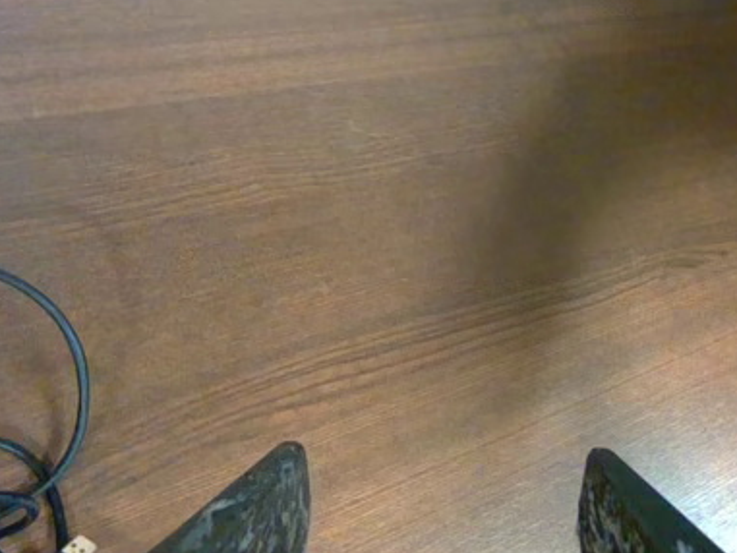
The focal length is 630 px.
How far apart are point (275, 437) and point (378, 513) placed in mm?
84

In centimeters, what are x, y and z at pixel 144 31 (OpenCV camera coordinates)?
(-18.5, -20.5, 54.9)

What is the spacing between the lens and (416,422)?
17.92 inches

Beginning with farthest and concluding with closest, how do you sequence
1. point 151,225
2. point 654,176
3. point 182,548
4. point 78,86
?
point 654,176, point 78,86, point 151,225, point 182,548

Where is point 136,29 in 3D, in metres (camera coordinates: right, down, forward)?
(-0.191, -0.206, 0.547)

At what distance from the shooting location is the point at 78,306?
1.439ft

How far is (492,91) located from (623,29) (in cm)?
24.9

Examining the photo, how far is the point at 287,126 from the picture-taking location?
21.36 inches

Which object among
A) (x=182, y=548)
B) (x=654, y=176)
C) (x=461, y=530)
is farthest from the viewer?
(x=654, y=176)

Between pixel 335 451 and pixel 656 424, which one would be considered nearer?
pixel 335 451

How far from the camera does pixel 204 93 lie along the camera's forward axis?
53.7 cm

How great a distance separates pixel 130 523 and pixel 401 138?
0.362m

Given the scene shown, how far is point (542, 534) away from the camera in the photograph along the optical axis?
439 millimetres

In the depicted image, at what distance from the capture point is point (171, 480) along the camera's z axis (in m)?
0.405

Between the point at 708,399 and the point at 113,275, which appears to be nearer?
the point at 113,275

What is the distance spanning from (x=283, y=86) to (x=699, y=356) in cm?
44.6

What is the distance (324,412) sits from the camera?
1.456 ft

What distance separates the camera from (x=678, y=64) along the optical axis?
0.731m

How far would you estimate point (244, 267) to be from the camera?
477 mm

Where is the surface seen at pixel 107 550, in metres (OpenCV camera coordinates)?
(-0.146, 0.155, 0.383)

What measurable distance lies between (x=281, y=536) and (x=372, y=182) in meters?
0.470

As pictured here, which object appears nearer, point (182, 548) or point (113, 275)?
point (182, 548)

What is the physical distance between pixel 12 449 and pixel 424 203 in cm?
33.4
